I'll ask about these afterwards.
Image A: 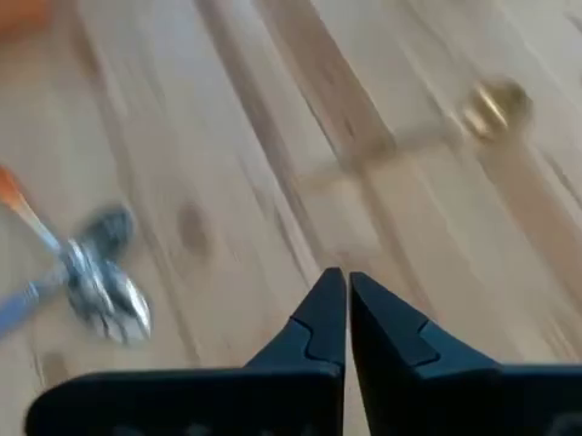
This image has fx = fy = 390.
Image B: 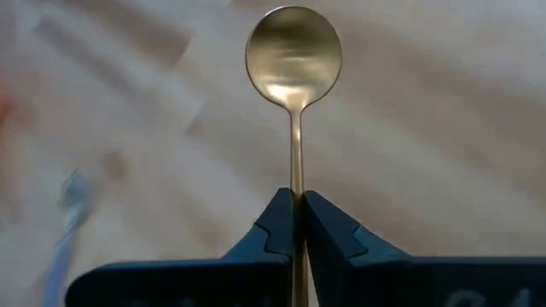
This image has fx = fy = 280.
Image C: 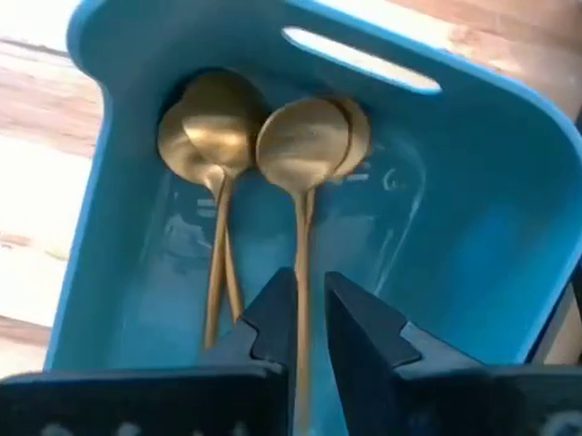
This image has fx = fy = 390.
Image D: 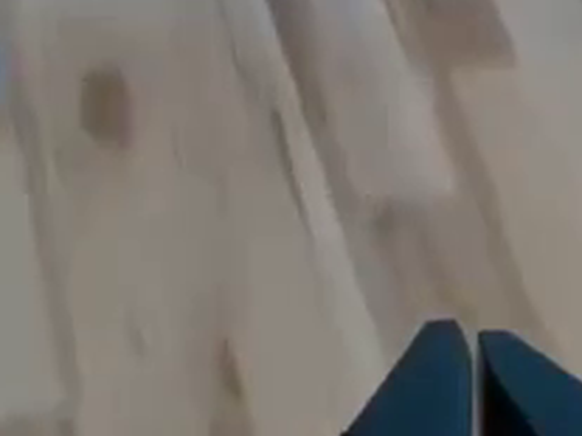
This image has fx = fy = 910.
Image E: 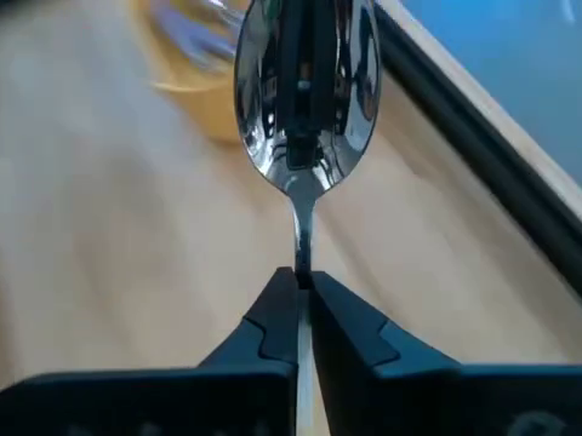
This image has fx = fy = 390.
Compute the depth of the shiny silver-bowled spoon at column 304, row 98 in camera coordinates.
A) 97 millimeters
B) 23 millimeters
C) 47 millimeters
A)
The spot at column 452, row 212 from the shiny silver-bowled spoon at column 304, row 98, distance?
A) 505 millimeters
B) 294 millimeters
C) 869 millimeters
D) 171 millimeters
D)
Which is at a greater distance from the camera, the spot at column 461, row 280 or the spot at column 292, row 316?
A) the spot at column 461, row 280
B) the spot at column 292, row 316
A)
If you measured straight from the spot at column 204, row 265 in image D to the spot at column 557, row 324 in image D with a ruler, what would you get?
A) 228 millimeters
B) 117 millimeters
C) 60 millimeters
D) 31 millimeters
B)
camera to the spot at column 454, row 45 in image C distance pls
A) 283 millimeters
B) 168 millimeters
B)
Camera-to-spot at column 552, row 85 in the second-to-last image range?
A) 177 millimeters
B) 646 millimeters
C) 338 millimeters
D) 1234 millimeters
C)
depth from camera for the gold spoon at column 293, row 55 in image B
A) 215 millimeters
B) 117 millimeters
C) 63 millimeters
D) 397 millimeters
B)
